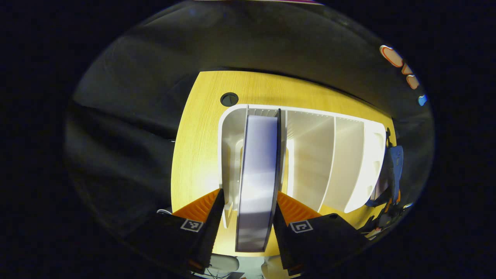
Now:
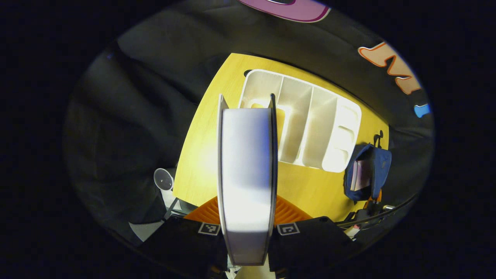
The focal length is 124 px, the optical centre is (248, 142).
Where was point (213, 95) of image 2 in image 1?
[187, 137]
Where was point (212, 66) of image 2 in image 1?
[177, 94]
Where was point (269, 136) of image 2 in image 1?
moved
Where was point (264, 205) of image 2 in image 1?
moved
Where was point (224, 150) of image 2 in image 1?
moved
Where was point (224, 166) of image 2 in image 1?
moved
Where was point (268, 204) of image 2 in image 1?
moved
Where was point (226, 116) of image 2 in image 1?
moved
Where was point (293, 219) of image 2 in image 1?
on the gripper
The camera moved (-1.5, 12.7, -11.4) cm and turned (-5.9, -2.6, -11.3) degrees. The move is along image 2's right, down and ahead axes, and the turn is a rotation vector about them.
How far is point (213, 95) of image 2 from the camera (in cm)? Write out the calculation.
Same point in image 1: (187, 137)
Lens distortion: too large to triangulate
Estimated depth ≈ 44.2 cm
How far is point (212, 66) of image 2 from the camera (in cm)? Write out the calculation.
Same point in image 1: (177, 94)
Lens distortion: too large to triangulate
Estimated depth ≈ 41.4 cm
